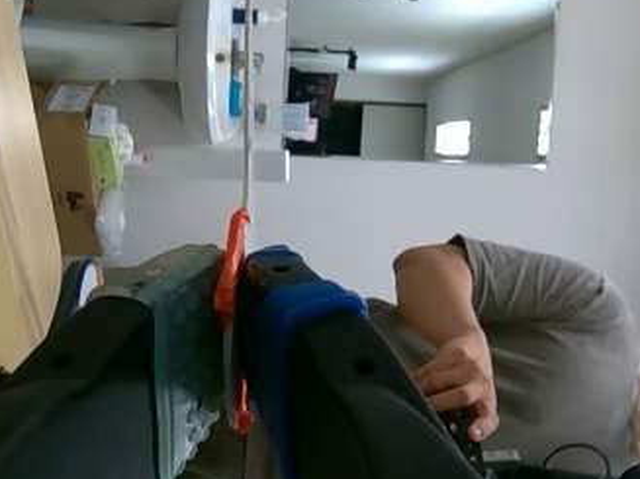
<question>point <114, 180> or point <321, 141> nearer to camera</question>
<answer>Point <114, 180>.</answer>
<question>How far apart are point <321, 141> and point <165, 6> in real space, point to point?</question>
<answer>0.70 m.</answer>
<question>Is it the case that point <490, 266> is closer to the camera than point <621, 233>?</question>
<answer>Yes.</answer>
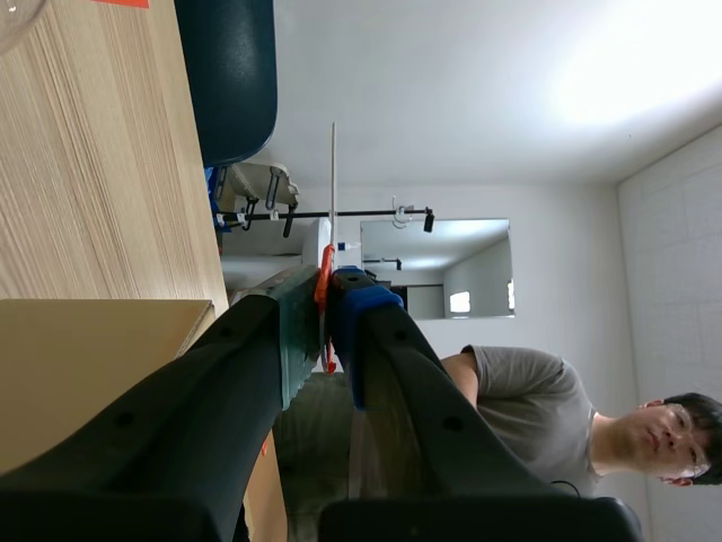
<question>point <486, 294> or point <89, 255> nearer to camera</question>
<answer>Point <89, 255>.</answer>
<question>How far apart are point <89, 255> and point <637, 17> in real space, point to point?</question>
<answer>1.49 m.</answer>
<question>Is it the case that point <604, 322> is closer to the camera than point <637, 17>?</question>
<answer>No.</answer>
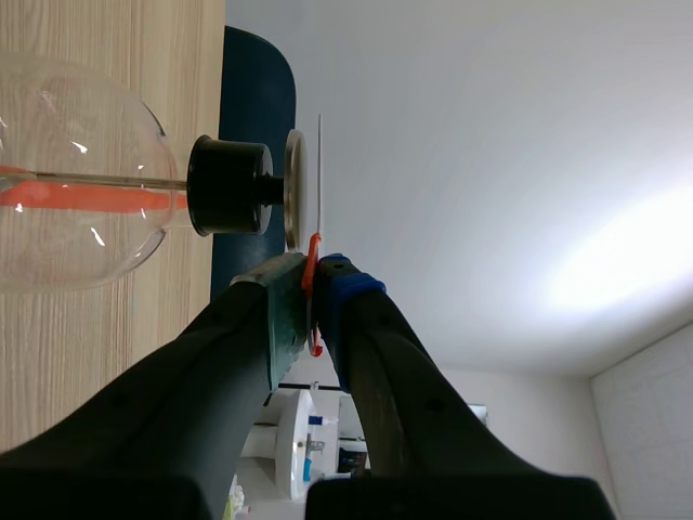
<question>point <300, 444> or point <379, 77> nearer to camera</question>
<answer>Point <379, 77>.</answer>
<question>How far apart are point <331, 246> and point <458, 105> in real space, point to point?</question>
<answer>0.70 m.</answer>
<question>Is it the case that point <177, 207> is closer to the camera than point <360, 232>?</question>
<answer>Yes.</answer>
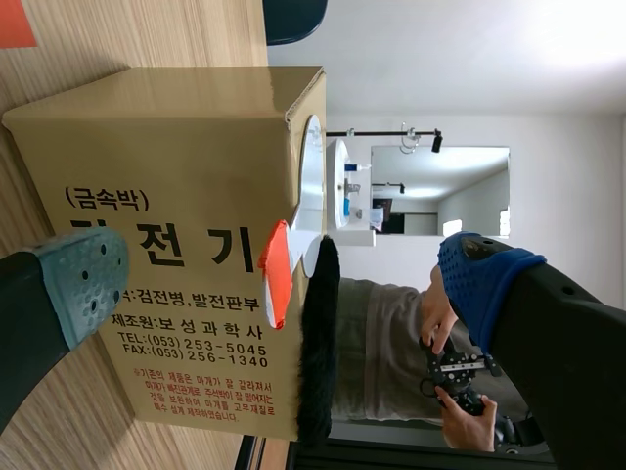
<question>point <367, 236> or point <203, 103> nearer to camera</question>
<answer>Point <203, 103>.</answer>
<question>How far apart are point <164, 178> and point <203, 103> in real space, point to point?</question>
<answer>0.03 m.</answer>
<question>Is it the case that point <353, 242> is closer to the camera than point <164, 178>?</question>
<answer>No.</answer>
